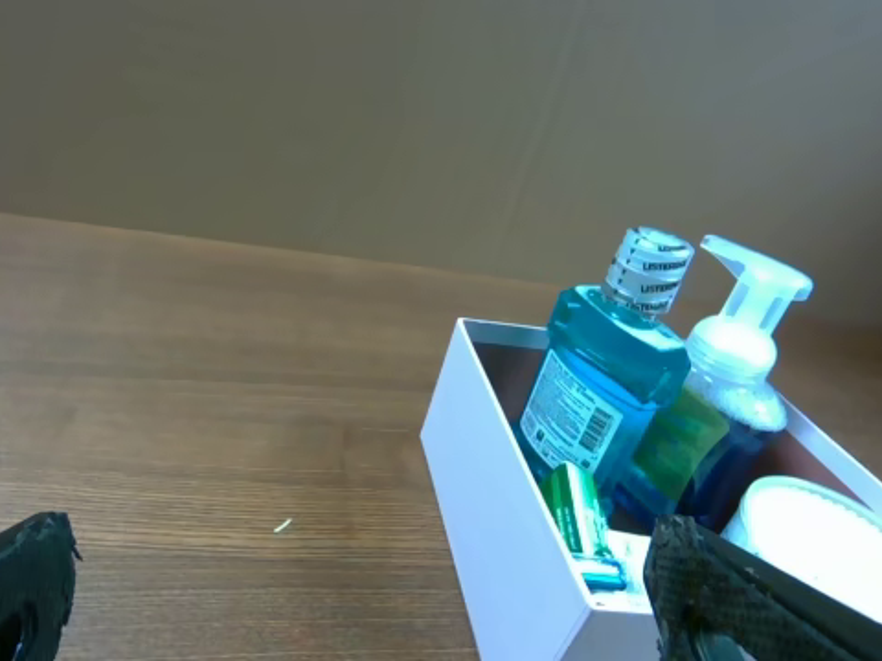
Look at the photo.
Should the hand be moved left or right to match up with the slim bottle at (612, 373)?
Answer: Right.
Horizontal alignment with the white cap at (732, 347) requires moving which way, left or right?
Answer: Right.
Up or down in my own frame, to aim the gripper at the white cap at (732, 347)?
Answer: Down.
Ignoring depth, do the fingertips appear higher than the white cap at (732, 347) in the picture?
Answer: No.
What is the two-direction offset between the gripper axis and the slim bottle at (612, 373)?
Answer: 0.122 m right, 0.074 m down.
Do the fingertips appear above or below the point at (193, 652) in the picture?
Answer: Above.
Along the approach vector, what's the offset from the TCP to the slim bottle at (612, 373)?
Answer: Roughly 0.182 m.
